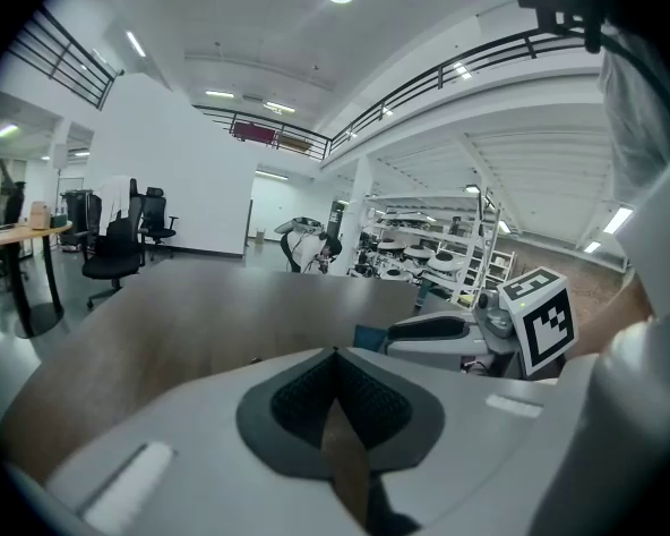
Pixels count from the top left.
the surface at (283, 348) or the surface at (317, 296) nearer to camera The surface at (283, 348)
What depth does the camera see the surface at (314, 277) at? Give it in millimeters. About 677 mm
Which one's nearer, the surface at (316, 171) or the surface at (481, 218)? The surface at (481, 218)
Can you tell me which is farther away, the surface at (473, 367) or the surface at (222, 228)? The surface at (222, 228)
